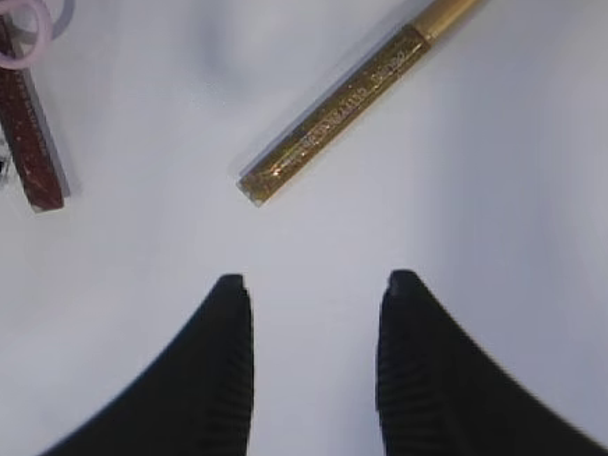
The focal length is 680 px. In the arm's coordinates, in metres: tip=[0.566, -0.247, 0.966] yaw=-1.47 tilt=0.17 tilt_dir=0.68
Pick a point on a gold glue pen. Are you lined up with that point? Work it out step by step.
Gold glue pen: pixel (364, 92)
Where the gripper would land: (340, 99)
Error right in the picture ≈ 0.010 m
Error up in the picture ≈ 0.003 m
Picture right, in the arm's axes = (cos(yaw), sin(yaw)) = (cos(-1.47), sin(-1.47)) = (0.101, -0.995)
Picture up, in the arm's axes = (-sin(yaw), cos(yaw)) = (0.995, 0.101)
Move = error right * picture right + error up * picture up = 0.010 * (0.101, -0.995) + 0.003 * (0.995, 0.101) = (0.004, -0.010) m
New position = tip + move = (0.566, -0.247) + (0.004, -0.010) = (0.570, -0.257) m
Length of the move = sqrt(0.004^2 + (-0.010)^2) = 0.011 m
Lined up (within 0.02 m)? 0.011 < 0.02, so yes
